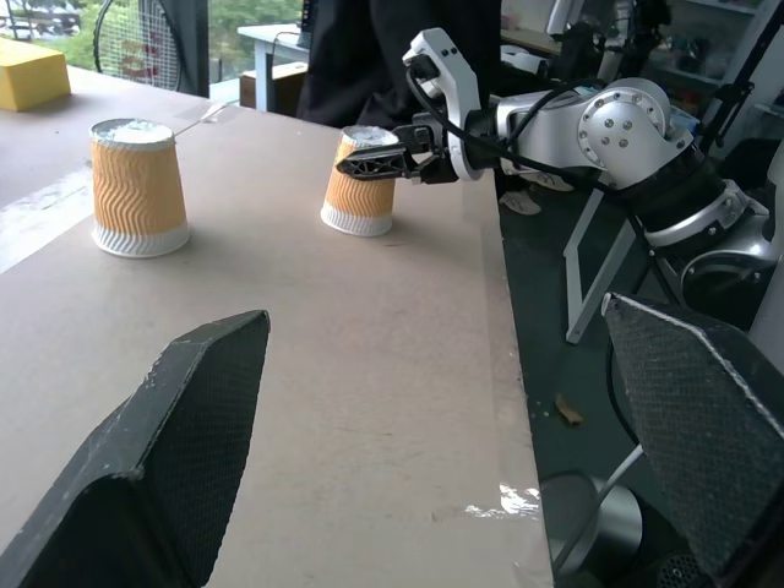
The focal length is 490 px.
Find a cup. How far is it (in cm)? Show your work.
Pixel: (137, 186)
Opposite edges: (138, 118), (142, 258)
Apparent size = √((142 − 138)² + (258 − 118)²) = 140 px
Actual size ≈ 10.3 cm
Distance = focal length × actual size ÷ apparent size = 490 × 10.3 ÷ 140 = 36.0 cm
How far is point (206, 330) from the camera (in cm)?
8.4
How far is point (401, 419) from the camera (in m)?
0.279
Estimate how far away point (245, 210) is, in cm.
44.5
